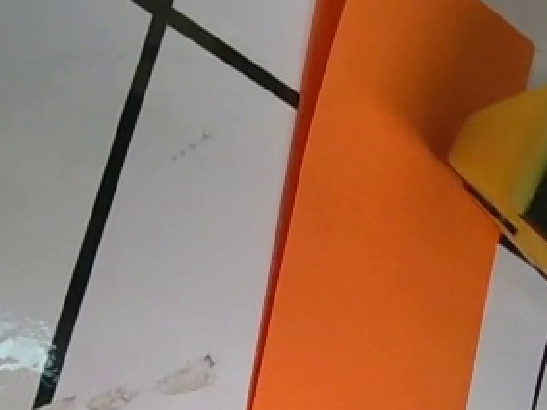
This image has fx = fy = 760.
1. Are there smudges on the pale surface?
Yes, there are some smudges on it.
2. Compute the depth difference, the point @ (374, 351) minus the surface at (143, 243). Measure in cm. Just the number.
5.7
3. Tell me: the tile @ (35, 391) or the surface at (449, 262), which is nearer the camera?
tile @ (35, 391)
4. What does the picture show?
A flat-faced orange object lies on a pale surface crossed by black lines, with a yellow part reaching in from the right.
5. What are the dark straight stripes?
Black lines between white tiles
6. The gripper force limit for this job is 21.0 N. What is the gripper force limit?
The gripper force limit is 21.0 N.
